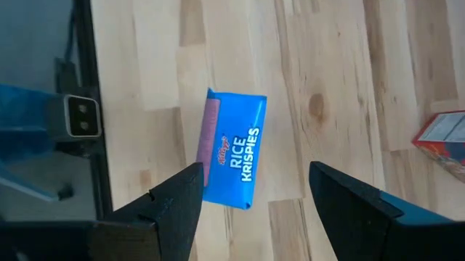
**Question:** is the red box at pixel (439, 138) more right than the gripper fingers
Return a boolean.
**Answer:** true

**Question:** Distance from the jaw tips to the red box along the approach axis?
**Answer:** about 4 in

